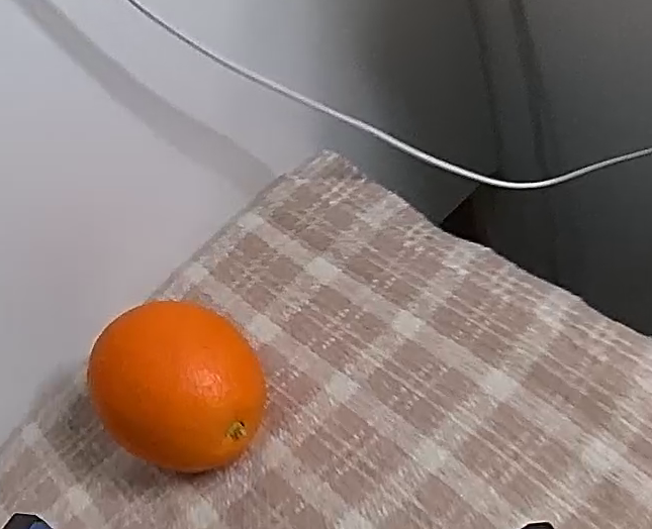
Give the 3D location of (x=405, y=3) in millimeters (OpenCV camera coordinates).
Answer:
(48, -155, 343)

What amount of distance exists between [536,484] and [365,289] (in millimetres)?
115

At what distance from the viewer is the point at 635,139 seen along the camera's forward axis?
0.341 meters

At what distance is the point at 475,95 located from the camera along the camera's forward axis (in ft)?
1.387

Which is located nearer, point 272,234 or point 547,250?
point 272,234

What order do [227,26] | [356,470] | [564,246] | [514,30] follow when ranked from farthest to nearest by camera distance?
1. [564,246]
2. [514,30]
3. [227,26]
4. [356,470]

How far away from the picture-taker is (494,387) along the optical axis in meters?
0.229

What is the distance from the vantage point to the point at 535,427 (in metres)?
0.214

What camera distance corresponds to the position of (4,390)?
0.902ft

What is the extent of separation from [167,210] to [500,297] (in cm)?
16.3

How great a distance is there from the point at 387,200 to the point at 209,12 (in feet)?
0.409

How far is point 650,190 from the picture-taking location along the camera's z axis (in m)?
0.354

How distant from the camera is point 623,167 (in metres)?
0.364

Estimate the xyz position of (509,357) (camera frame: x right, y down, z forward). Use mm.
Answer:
(72, 35, 235)

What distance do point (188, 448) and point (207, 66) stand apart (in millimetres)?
174

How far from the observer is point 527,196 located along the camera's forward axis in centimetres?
46.9

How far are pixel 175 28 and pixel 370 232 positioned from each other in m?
0.128

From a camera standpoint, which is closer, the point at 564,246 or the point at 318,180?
the point at 318,180

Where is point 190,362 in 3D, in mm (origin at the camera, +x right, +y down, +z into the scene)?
(-48, 35, 217)

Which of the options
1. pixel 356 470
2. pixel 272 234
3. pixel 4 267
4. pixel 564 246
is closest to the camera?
pixel 356 470

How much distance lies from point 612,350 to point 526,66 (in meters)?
0.229

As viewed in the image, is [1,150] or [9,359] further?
[9,359]

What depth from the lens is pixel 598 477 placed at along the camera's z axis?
19.4 centimetres
